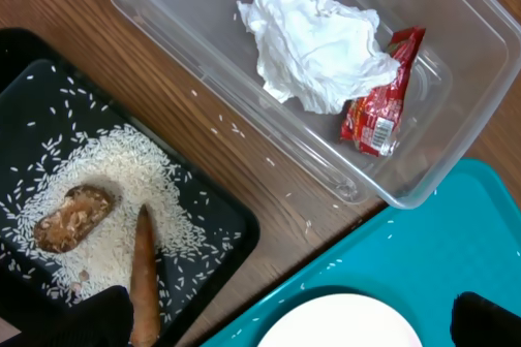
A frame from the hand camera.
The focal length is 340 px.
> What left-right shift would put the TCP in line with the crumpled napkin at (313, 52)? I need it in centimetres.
1.8 right
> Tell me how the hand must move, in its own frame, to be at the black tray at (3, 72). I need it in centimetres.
25.1 left, then 3.5 up, then 23.0 forward
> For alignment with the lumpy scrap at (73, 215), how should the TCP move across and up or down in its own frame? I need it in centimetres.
18.4 left, then 7.2 down
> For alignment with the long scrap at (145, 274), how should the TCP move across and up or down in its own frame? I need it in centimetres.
13.0 left, then 12.6 down
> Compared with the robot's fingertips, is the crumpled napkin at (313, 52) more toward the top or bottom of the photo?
top
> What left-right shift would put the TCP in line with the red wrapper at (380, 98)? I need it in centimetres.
8.6 right
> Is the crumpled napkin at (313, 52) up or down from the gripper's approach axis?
up
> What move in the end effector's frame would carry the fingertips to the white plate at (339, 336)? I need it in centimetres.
4.6 right, then 21.3 down, then 16.7 forward
